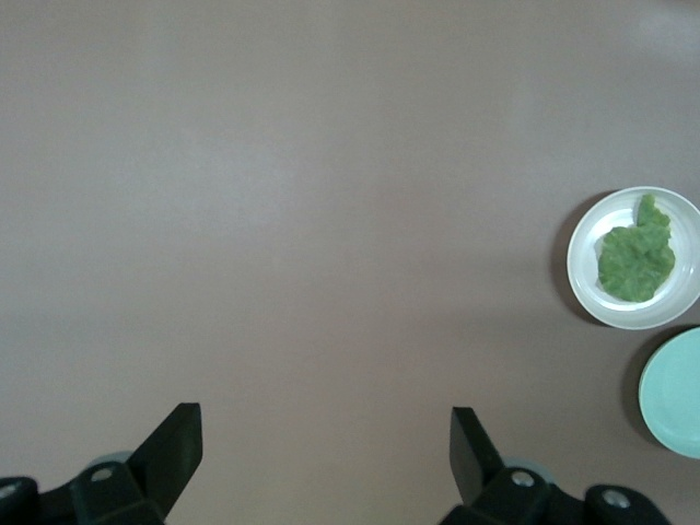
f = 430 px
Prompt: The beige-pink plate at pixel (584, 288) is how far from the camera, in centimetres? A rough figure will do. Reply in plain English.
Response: In this image, the depth of the beige-pink plate at pixel (584, 288) is roughly 60 centimetres.

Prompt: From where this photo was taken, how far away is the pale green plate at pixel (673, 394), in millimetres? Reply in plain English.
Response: Relative to the camera, the pale green plate at pixel (673, 394) sits at a depth of 615 millimetres.

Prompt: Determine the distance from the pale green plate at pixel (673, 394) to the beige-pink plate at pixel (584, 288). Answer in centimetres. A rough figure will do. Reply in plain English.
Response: The segment joining the pale green plate at pixel (673, 394) and the beige-pink plate at pixel (584, 288) has a length of 21 centimetres.

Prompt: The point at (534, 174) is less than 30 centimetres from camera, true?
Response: No

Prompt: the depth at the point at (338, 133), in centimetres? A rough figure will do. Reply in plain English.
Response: In this image, the depth of the point at (338, 133) is roughly 60 centimetres.

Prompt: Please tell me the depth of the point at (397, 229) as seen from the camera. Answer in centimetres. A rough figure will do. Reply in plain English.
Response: The point at (397, 229) lies at roughly 61 centimetres from the camera.

